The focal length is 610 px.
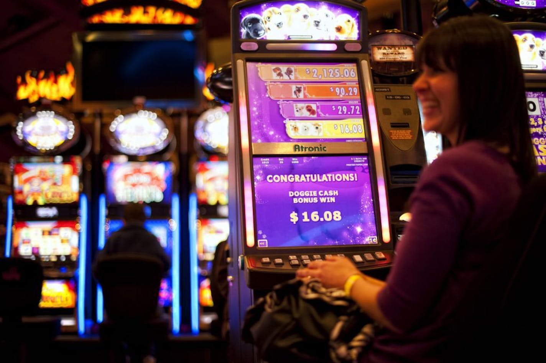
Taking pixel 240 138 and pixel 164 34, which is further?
pixel 164 34

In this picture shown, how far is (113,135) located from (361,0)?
349cm

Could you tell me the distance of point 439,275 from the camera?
1214 millimetres

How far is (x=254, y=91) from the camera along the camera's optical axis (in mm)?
2492

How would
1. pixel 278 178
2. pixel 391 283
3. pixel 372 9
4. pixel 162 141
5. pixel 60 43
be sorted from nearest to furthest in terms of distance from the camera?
pixel 391 283 < pixel 278 178 < pixel 162 141 < pixel 372 9 < pixel 60 43

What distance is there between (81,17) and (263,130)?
4973 mm

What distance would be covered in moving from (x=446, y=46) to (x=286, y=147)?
45.6 inches

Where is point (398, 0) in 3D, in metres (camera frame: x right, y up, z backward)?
(1.46, 2.10, -7.12)

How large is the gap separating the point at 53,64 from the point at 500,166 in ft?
31.1

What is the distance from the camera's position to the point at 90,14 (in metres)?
6.70

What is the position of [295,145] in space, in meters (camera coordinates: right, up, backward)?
(0.09, 0.15, -2.45)

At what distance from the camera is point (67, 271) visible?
5980 mm

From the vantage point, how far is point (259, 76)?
8.29 ft

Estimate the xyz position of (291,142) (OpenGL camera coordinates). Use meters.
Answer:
(0.07, 0.16, -2.46)

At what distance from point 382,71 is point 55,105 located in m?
4.46

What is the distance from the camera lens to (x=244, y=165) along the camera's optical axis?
2.35m

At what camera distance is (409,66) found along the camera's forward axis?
291 centimetres

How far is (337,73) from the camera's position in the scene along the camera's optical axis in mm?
2605

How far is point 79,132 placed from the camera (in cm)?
633

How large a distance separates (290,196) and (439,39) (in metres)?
1.13

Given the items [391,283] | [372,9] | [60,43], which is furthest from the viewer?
[60,43]

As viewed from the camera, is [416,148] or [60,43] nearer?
[416,148]
